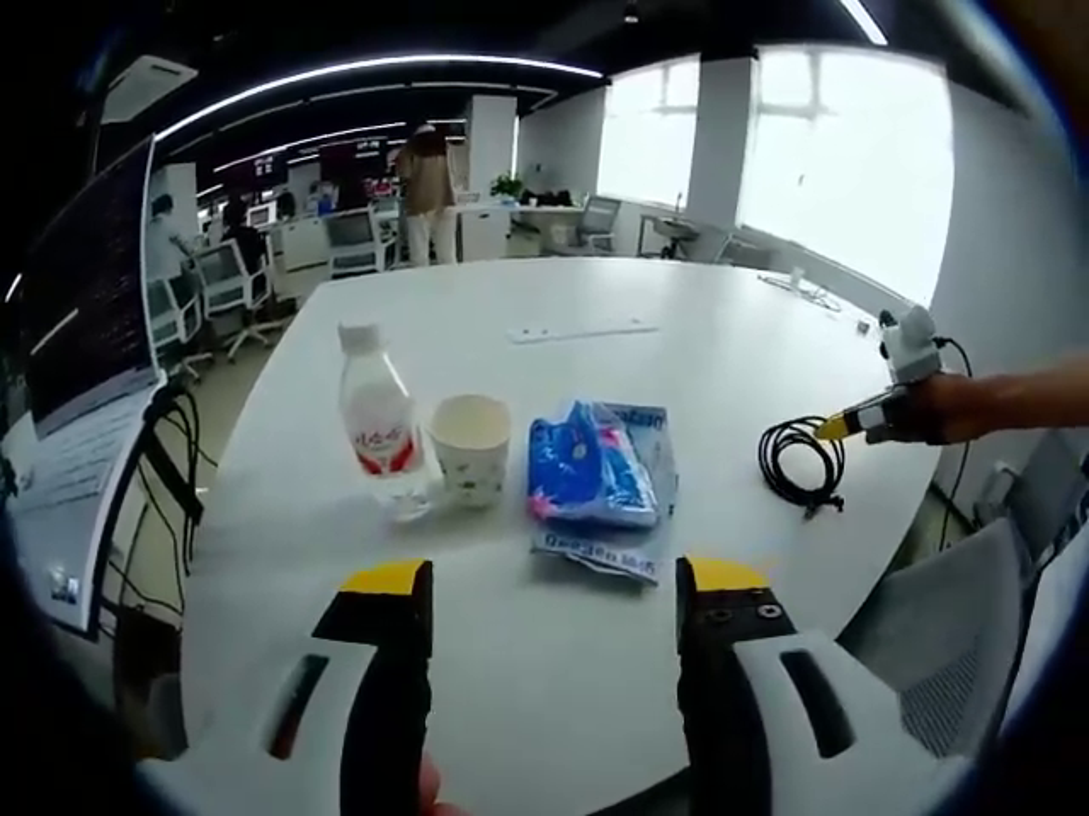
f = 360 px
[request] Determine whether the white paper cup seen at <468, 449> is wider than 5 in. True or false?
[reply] False.
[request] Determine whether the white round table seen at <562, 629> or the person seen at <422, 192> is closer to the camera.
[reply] The white round table.
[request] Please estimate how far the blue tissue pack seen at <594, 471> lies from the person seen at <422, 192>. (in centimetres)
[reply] About 251.7 cm.
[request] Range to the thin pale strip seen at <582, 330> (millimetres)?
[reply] About 623 mm.
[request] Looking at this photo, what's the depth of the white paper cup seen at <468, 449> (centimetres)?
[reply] About 25.1 cm.
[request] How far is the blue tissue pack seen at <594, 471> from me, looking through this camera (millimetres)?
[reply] About 287 mm.
